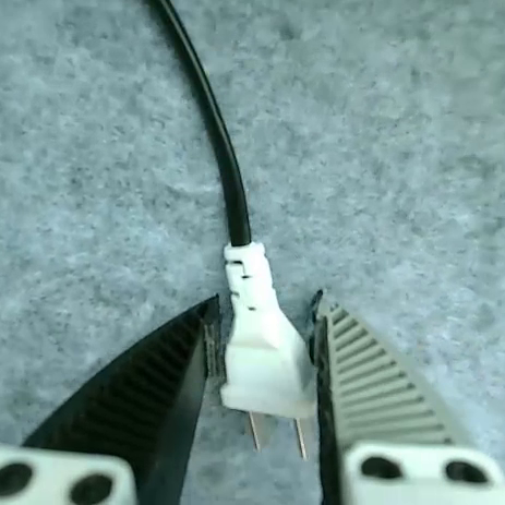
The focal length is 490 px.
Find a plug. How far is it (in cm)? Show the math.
Pixel: (269, 371)
Edge pixels: (226, 348), (306, 350)
Span in pixels = sqrt((306 - 226)^2 + (350 - 348)^2) = 80 px
Physical span ≈ 2.0 cm
Distance from the camera = focal length * physical span / span in pixels = 490 * 2.0 / 80 = 12.2 cm
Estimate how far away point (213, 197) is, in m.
0.130
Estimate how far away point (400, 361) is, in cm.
10.0
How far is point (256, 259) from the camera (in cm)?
12.6
